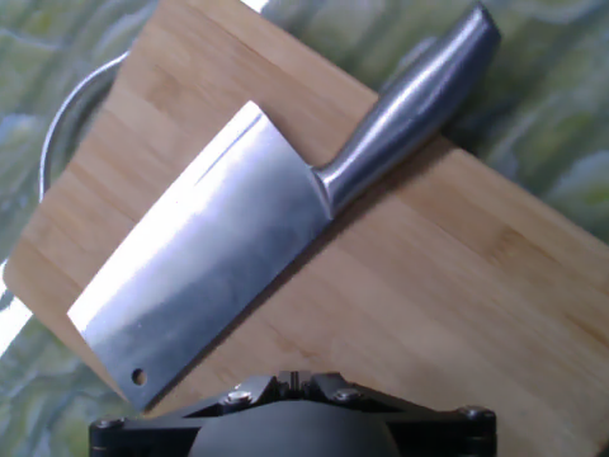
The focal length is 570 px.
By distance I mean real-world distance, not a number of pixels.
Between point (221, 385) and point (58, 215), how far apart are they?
5.72 inches

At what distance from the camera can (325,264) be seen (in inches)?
11.99

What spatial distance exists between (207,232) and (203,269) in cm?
2.1

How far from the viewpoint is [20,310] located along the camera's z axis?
0.387m

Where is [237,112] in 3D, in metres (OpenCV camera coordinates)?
(-0.037, -0.064, 0.317)

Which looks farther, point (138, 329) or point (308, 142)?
point (138, 329)

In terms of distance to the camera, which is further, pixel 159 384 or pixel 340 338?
pixel 159 384

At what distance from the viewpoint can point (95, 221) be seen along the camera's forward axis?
34.6 centimetres

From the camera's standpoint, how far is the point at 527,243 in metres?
0.275

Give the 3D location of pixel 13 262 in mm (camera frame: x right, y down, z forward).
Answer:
(-185, 21, 365)

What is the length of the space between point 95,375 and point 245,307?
4.87 inches

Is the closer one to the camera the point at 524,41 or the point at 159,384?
the point at 524,41

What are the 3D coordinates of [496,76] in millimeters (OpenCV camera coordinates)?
(98, -77, 292)

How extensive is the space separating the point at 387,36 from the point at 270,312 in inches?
6.40

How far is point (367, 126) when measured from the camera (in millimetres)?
277

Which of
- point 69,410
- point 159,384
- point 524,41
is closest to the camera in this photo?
point 524,41

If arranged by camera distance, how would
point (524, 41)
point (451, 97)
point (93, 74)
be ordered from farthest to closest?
point (93, 74) → point (524, 41) → point (451, 97)

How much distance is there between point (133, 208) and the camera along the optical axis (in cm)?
33.8

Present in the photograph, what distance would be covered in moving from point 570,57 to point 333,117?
11.9cm

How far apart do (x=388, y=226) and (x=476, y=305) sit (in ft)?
0.189

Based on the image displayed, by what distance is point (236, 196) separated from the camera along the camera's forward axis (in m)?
0.311

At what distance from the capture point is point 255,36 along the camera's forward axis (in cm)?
31.3

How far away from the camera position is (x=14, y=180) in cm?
38.6
